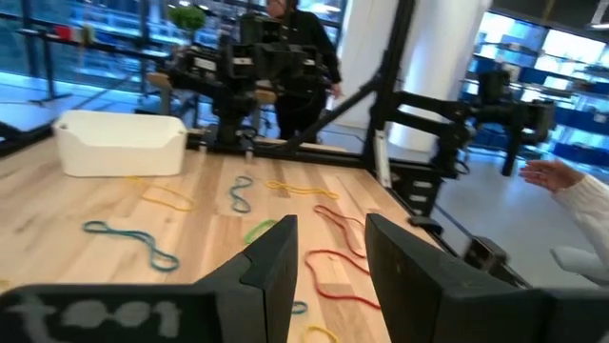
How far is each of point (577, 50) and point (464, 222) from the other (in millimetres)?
3328

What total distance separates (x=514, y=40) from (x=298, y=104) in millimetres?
3686

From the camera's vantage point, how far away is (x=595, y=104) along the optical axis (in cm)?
419.1

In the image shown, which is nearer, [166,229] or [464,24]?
[166,229]

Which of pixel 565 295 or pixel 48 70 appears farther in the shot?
pixel 48 70

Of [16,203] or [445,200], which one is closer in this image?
[16,203]

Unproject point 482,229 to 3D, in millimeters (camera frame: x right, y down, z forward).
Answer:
(1530, 474, 2654)

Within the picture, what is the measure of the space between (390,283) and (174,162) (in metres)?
0.55

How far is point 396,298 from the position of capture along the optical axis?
81 millimetres

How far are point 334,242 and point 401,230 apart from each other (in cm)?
37.4

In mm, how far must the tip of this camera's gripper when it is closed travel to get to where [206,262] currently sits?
300

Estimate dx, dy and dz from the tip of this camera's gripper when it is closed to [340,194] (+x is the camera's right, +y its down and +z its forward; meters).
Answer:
(0.059, 0.022, 0.518)

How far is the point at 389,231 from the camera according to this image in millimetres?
90

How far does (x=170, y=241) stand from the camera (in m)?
0.39

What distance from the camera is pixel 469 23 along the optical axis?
3774 mm

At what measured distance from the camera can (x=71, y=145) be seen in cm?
48.0

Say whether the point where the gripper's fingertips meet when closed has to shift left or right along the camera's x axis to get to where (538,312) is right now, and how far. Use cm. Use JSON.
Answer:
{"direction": "right", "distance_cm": 1.9}

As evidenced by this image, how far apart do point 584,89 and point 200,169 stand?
5500 mm

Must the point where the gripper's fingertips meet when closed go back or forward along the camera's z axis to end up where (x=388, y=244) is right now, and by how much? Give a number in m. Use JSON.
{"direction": "back", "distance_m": 0.025}

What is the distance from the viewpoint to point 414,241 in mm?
83

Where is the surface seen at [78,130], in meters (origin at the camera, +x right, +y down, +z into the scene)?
(-0.413, -0.080, 0.553)

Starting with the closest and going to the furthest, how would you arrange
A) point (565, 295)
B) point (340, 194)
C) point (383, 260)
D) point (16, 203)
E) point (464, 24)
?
point (565, 295) < point (383, 260) < point (16, 203) < point (340, 194) < point (464, 24)

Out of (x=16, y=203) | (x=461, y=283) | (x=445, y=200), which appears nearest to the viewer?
(x=461, y=283)

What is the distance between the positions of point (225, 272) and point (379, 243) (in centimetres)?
4.6

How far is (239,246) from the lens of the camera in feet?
1.34

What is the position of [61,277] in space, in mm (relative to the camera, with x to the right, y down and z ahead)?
(-245, 104, 306)

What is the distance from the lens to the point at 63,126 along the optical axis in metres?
0.53
